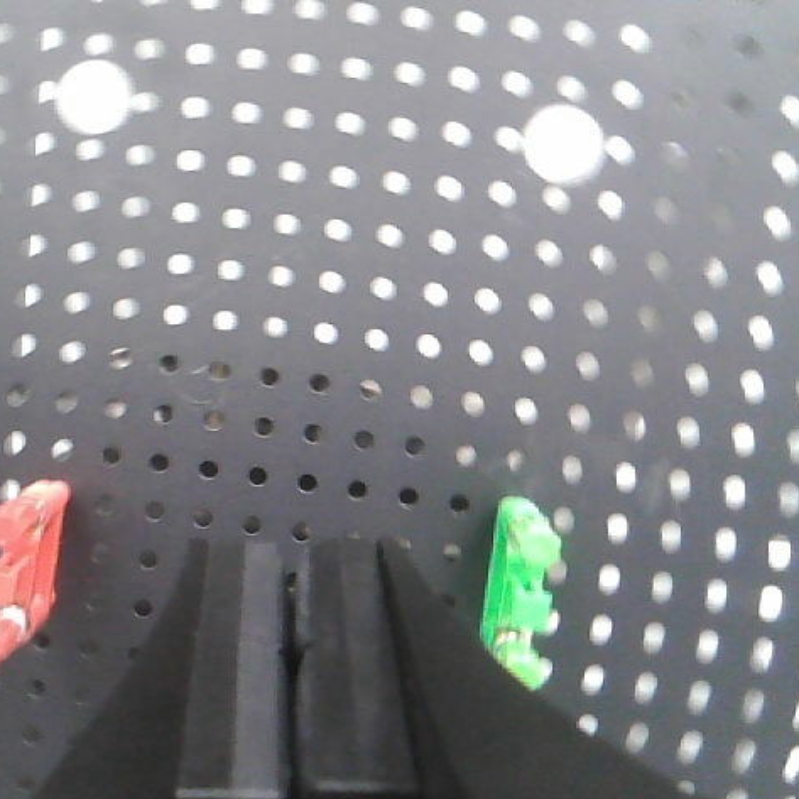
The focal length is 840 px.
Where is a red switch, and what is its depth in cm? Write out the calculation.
Location: (24, 527)
Edge pixels: (5, 660), (33, 483)
Span in pixels = √((33 − 5)² + (660 − 483)²) = 179 px
Actual span ≈ 5.4 cm
Distance = focal length × actual span / span in pixels = 840 × 5.4 / 179 = 25.3 cm
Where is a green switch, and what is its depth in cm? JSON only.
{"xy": [526, 549], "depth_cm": 22.9}
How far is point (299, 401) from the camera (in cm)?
27.0
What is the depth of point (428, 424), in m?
0.265
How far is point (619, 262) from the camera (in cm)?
25.8
